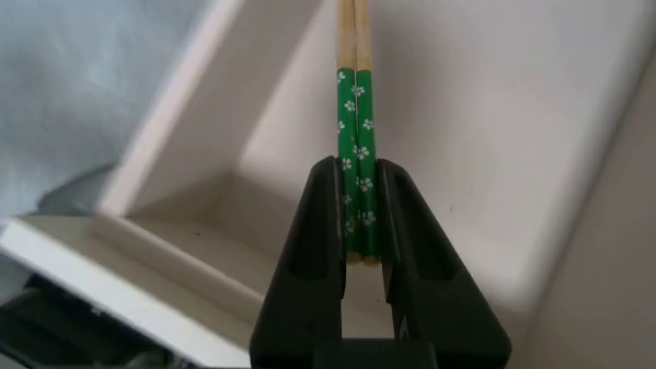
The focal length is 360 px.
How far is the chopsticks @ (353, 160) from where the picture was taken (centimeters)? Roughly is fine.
13 cm

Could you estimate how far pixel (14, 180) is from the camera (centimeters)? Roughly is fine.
81 cm

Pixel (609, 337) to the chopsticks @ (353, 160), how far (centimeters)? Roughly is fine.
25 cm

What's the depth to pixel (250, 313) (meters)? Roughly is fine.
0.21 m

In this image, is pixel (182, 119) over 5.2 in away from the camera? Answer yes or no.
yes

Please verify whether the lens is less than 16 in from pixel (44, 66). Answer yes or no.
no

